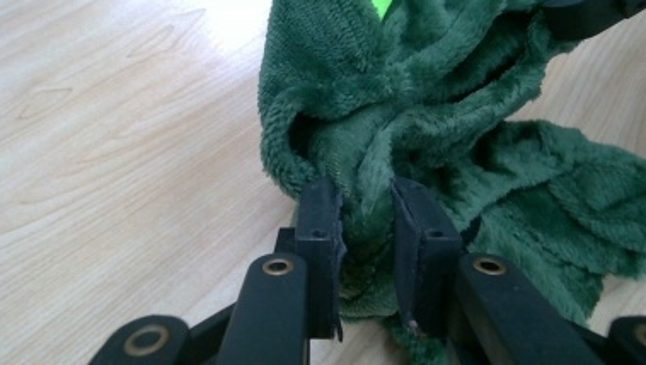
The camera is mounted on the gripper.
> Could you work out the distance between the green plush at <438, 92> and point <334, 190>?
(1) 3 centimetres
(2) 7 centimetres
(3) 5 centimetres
(3)
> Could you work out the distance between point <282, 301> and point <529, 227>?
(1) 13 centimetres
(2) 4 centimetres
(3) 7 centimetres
(1)
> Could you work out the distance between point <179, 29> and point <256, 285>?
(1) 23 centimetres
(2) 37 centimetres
(1)
